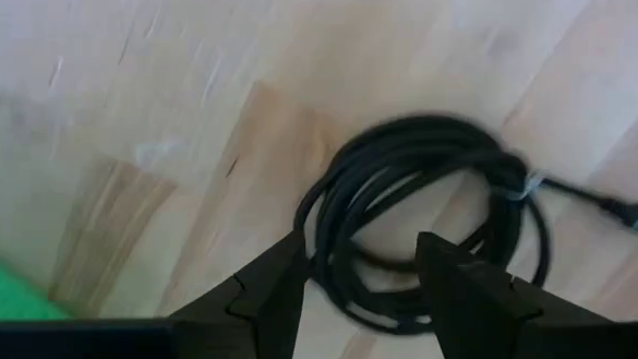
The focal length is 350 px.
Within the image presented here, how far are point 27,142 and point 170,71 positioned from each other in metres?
0.06

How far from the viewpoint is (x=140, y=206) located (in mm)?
150

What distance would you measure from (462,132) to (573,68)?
0.185 ft

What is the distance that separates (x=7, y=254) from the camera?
0.506ft

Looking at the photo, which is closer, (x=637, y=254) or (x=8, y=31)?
(x=8, y=31)

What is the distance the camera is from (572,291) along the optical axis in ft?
0.60

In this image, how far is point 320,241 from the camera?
143mm

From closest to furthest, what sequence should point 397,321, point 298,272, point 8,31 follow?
point 298,272 → point 8,31 → point 397,321

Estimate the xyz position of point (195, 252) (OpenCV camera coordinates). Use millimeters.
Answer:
(-55, 33, 160)

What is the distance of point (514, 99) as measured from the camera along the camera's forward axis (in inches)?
5.64

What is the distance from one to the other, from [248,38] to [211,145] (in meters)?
0.04

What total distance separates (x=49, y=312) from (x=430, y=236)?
0.16m

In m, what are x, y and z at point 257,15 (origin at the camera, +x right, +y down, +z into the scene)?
(-0.022, -0.058, 0.127)

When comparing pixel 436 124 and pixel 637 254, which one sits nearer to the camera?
pixel 436 124

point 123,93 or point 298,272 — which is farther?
point 123,93

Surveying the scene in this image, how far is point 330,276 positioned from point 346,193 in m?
0.04

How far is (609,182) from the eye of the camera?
0.16 m

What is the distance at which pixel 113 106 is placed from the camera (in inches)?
5.34

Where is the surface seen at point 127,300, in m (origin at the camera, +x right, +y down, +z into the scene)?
(-0.090, 0.057, 0.167)

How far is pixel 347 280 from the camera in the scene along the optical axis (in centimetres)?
14.7

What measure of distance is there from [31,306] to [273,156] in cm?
11.9

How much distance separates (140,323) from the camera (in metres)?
0.04

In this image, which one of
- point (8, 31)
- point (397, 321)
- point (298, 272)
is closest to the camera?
point (298, 272)
